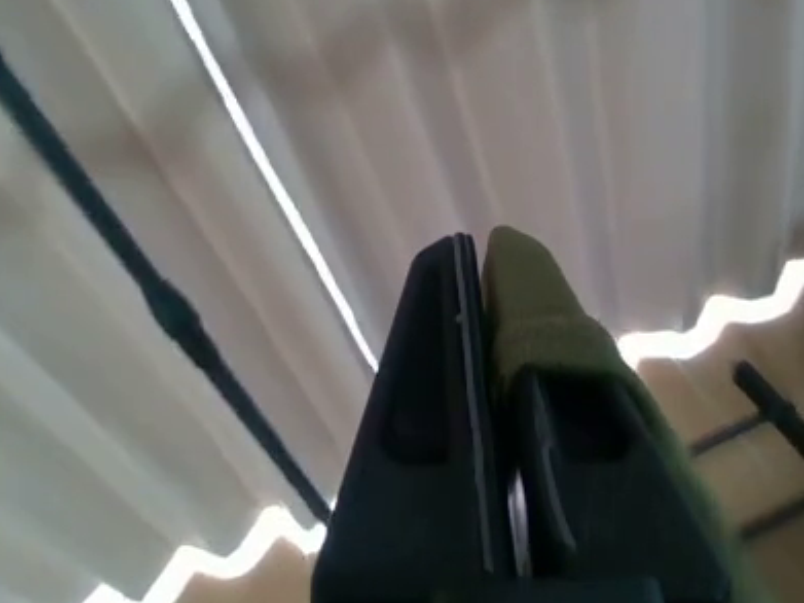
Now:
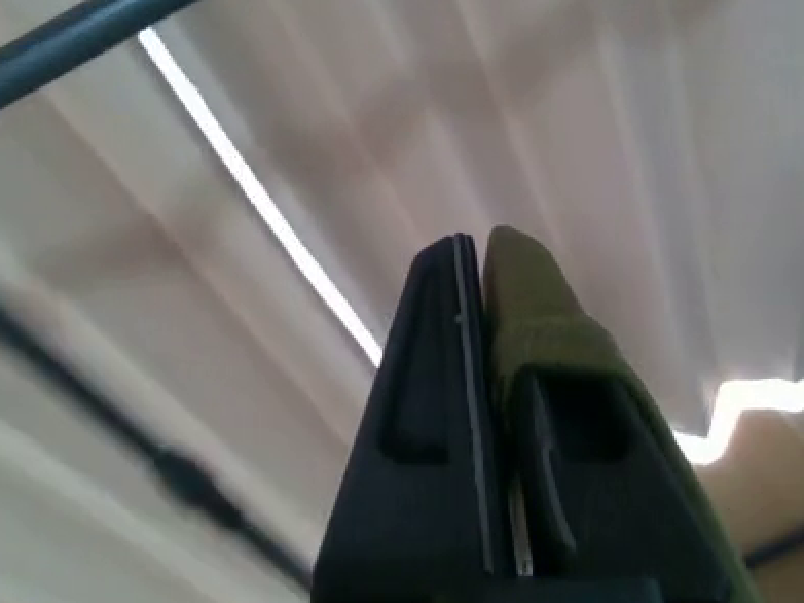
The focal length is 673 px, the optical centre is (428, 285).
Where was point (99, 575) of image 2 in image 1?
[42, 487]
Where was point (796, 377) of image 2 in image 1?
[684, 329]
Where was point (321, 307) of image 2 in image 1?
[281, 218]
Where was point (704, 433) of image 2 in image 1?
hidden
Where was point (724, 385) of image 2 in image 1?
[626, 336]
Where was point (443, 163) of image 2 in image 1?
[396, 94]
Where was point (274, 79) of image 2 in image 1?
[258, 1]
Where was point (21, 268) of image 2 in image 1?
[14, 153]
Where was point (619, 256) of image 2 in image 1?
[540, 198]
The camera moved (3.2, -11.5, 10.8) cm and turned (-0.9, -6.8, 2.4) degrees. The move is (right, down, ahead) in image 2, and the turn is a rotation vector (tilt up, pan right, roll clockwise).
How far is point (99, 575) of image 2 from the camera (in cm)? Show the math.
Same point in image 1: (42, 487)
Lens distortion: small
With the camera's turn undone = (42, 487) rotated by (0.9, 6.8, -2.4) degrees = (151, 478)
Parallax in y = 478 - 575 = -97 px
Pixels from centre = 478 - 285 = 193 px
Depth = (focal length × move down - pixels from centre × move ahead) / parallax = (673 × (-11.5) - 193 × 10.8) / (-97) = (-7739.5 - 2084.4) / (-97) = -9823.9 / (-97) = 101.3 cm
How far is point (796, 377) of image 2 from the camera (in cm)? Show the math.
Same point in image 1: (684, 329)
Lens distortion: small
With the camera's turn undone = (684, 329) rotated by (0.9, 6.8, -2.4) degrees = (781, 307)
Parallax in y = 307 - 377 = -70 px
Pixels from centre = 307 - 285 = 22 px
Depth = (focal length × move down - pixels from centre × move ahead) / parallax = (673 × (-11.5) - 22 × 10.8) / (-70) = (-7739.5 - 237.6) / (-70) = -7977.1 / (-70) = 114.0 cm
